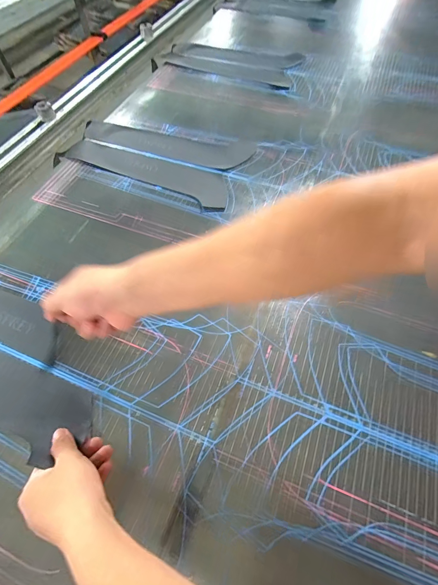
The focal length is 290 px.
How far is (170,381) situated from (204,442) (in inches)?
3.58

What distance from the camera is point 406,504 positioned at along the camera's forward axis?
339 millimetres

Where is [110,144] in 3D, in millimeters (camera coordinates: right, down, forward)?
(-255, -347, 690)

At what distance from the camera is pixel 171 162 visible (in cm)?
66.2

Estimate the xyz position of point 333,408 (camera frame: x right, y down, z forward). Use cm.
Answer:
(15.3, 15.4, 39.2)

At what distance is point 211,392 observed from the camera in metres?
0.41

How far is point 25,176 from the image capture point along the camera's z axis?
0.65 meters

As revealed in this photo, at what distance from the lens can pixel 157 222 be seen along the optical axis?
1.858 ft

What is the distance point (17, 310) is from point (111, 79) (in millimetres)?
741

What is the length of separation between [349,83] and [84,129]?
0.70m

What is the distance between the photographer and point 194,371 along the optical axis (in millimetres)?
421

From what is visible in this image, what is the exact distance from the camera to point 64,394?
15.97 inches

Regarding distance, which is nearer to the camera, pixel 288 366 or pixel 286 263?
pixel 286 263

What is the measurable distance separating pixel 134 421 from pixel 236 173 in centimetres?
50.9

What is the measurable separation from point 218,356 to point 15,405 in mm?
285

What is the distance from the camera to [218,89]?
0.80 m

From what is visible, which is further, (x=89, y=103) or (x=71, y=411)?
(x=89, y=103)

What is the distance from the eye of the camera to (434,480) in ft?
1.15

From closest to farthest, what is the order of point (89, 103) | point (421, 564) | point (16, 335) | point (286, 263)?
point (286, 263) < point (421, 564) < point (16, 335) < point (89, 103)

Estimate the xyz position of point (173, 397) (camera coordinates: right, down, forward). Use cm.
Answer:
(-6.3, 14.4, 40.3)

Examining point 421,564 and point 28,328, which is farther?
point 28,328

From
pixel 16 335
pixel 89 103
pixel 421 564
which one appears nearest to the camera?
pixel 421 564

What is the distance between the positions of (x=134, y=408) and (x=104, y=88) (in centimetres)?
87.6
